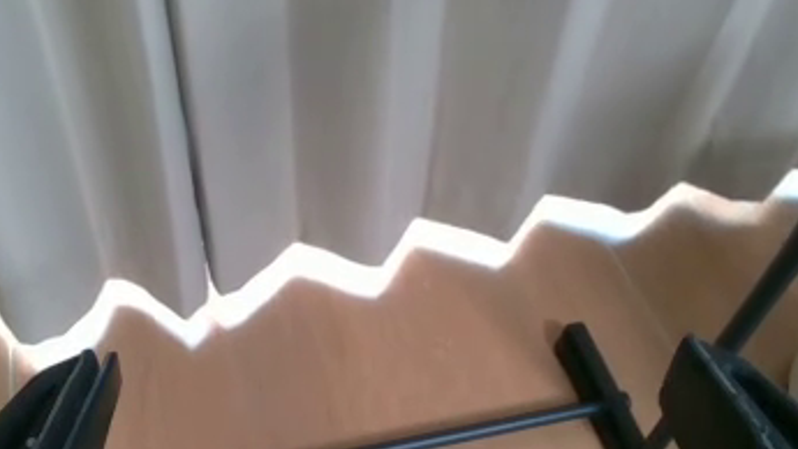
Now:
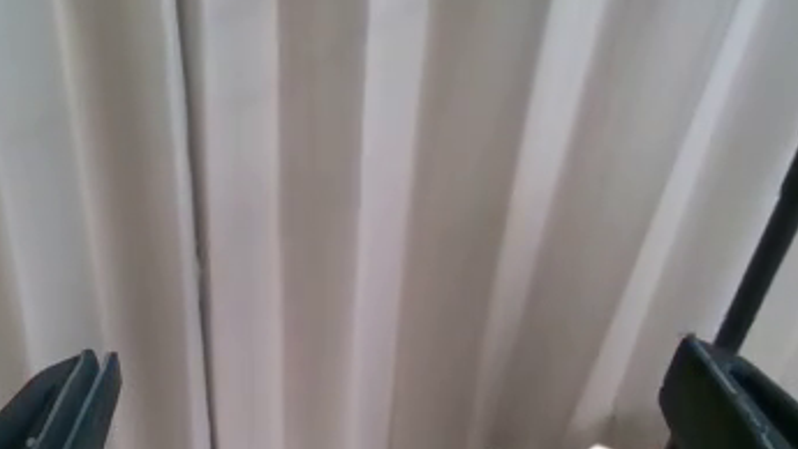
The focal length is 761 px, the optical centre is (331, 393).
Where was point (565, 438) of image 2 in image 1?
[643, 178]
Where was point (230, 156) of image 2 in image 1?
out of view
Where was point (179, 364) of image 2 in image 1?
[137, 42]
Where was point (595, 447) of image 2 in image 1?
[680, 185]
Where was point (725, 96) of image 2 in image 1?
out of view
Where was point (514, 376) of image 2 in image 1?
[591, 78]
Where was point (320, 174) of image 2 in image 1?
out of view
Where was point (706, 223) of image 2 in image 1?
out of view
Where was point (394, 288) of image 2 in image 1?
out of view
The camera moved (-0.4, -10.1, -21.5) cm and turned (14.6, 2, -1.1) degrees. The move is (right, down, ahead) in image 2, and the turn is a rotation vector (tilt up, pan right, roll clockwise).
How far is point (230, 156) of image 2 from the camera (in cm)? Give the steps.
In image 1: out of view, so can't triangulate
Depth by eye ≈ 81.9 cm
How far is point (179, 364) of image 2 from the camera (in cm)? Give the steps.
In image 1: (137, 42)
Lens distortion: small
Without the rotation = (137, 42) rotated by (-14.6, -2, 1.1) degrees = (129, 251)
Shift in y = 251 - 364 = -113 px
Pixels from centre = 251 - 393 = -142 px
Depth = (focal length * move down - pixels from centre * move ahead) / shift = (761 * (-10.1) - (-142) * (-21.5)) / (-113) = (-7686.1 - 3053) / (-113) = -10739.1 / (-113) = 95.0 cm
